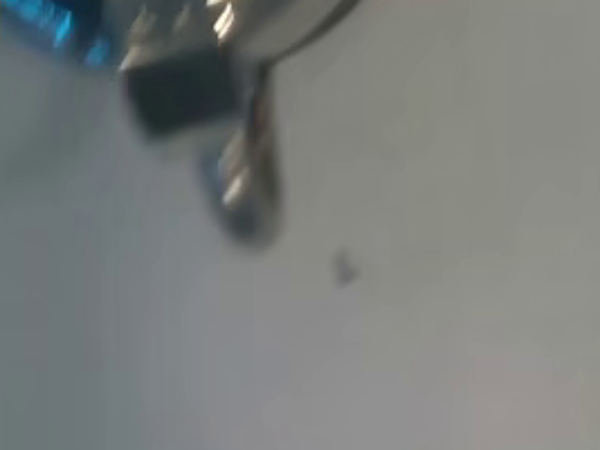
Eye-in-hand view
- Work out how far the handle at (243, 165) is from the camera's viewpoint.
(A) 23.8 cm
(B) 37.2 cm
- A
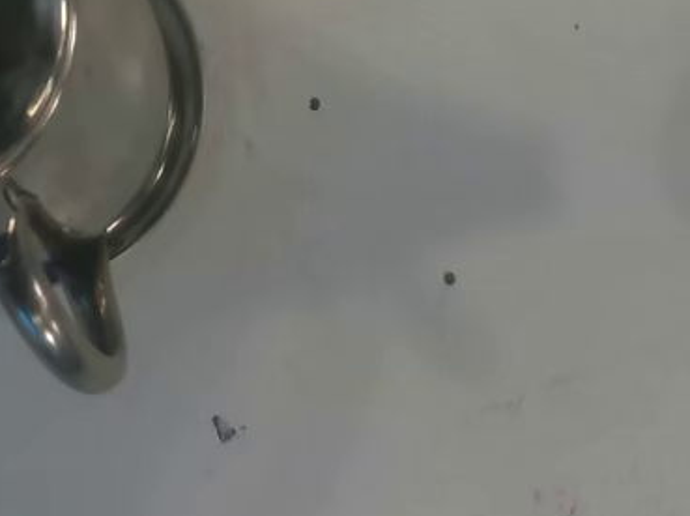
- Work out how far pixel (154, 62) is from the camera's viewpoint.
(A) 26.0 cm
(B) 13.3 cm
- A
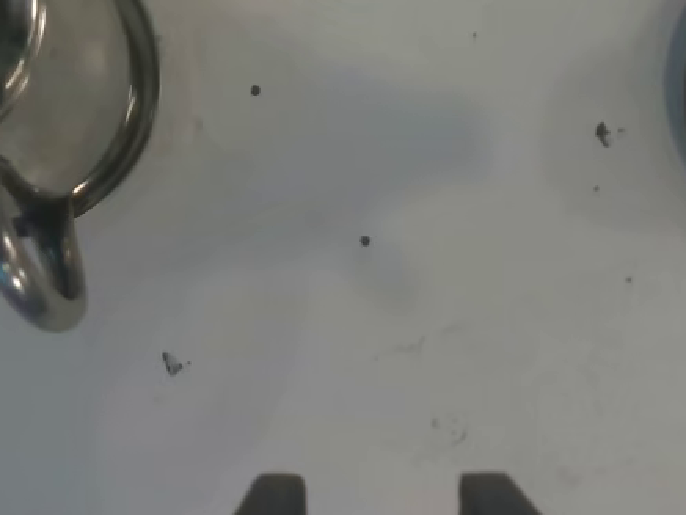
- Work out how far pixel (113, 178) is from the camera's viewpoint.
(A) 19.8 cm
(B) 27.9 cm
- B
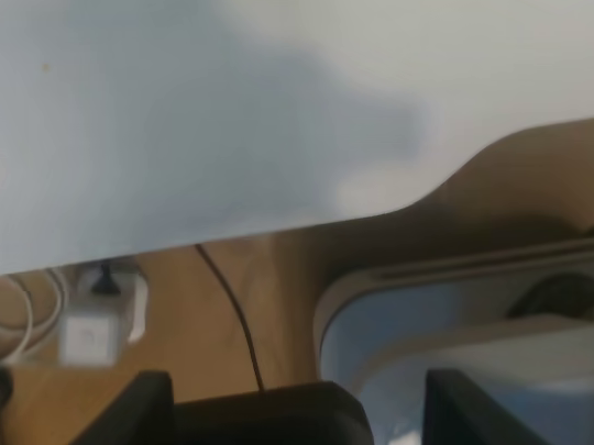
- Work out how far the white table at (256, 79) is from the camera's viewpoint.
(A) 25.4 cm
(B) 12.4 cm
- A
